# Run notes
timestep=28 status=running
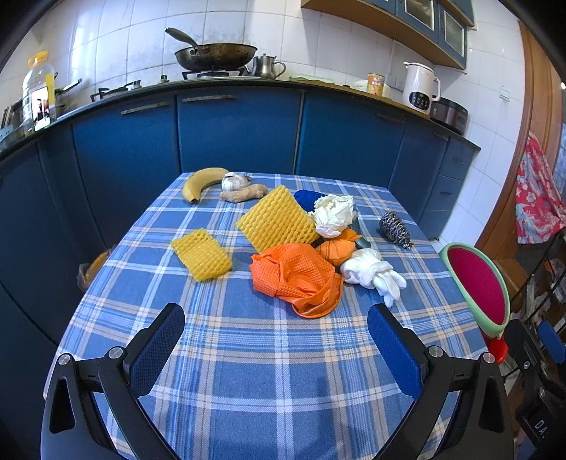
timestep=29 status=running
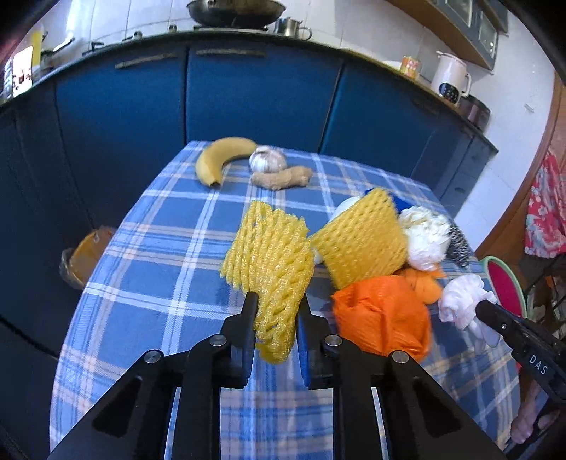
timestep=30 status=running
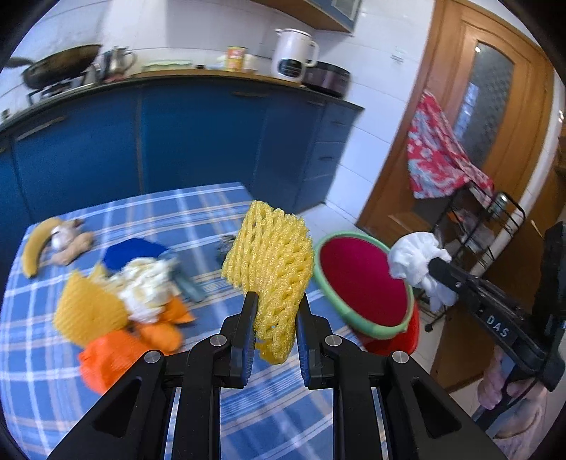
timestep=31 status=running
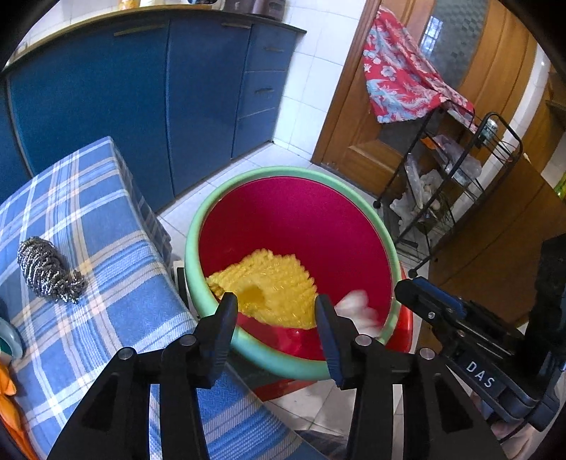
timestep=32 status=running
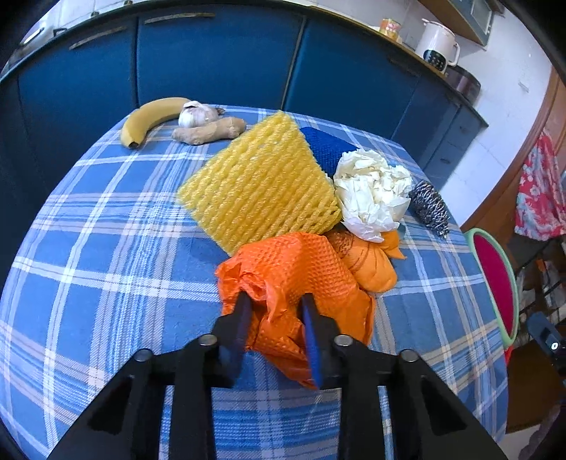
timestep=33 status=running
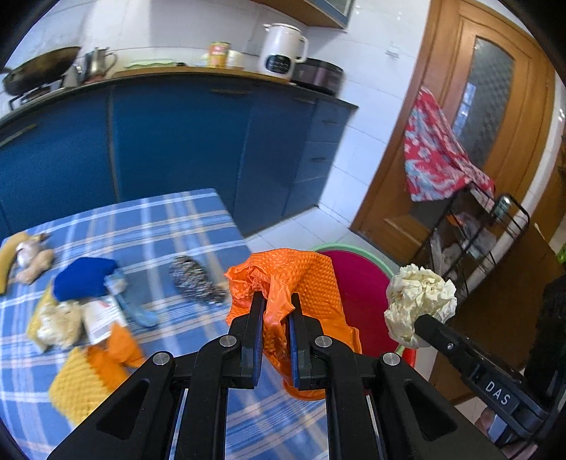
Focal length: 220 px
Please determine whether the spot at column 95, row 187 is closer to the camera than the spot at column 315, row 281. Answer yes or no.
No
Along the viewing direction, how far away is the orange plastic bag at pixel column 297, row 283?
It's roughly 11.2 cm from the lens.
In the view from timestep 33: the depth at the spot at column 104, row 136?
The depth is 37.0 cm.
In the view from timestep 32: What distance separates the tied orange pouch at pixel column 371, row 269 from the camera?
Its depth is about 13.8 cm.
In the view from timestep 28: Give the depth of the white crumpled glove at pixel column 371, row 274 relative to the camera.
It's about 23.5 cm away.
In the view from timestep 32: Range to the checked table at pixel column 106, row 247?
Somewhere near 13.1 cm.
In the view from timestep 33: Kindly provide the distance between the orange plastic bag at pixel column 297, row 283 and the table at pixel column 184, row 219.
Around 29.7 cm, point to point.
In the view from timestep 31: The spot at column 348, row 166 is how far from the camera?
The depth is 118.9 cm.
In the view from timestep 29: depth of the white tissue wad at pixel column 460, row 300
That's 15.9 cm.
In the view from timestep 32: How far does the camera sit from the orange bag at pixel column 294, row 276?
The depth is 10.3 cm.
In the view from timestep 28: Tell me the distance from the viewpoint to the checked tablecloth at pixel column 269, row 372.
Close to 17.2 cm.
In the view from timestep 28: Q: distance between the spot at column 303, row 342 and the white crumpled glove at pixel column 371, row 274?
Best guess: 11.0 cm.
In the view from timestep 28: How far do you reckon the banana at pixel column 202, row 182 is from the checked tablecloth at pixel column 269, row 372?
Approximately 37.8 cm.
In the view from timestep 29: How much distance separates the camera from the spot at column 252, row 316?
Estimated at 9.2 cm.
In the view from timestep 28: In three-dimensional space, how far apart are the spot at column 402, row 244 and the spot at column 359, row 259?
13.8 cm
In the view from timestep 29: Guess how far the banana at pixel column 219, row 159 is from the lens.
Its depth is about 29.4 cm.
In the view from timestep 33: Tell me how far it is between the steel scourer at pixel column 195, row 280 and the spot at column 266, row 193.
Around 86.2 cm.
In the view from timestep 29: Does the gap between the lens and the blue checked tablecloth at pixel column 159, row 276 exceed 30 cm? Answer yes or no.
No
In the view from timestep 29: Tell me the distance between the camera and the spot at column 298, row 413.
I'd say 11.6 cm.
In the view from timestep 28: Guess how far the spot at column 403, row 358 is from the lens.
The camera is 6.7 cm from the spot at column 403, row 358.
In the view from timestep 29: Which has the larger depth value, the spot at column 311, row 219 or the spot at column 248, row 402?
The farther one is the spot at column 311, row 219.
